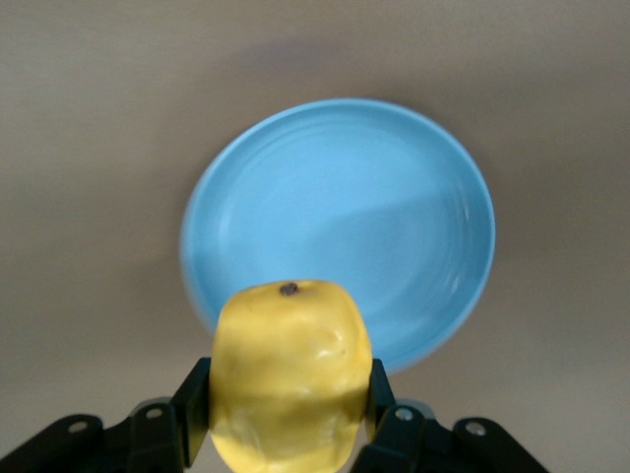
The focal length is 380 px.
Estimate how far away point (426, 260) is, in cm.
25.9
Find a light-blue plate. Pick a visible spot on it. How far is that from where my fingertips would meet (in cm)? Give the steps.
Where the fingertips would meet: at (292, 376), depth ≈ 16.4 cm
Light-blue plate: at (352, 192), depth ≈ 24.0 cm
Forward = object depth - fingertip depth = 24.0 - 16.4 = 7.6 cm
Right of the fingertips ≈ 3.3 cm
Down from the fingertips ≈ -8.8 cm
Straight-line distance = √(forward² + right² + down²) = √(7.6² + 3.3² + (-8.8)²) = 12.1 cm
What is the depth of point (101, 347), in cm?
28.0
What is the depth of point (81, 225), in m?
0.244
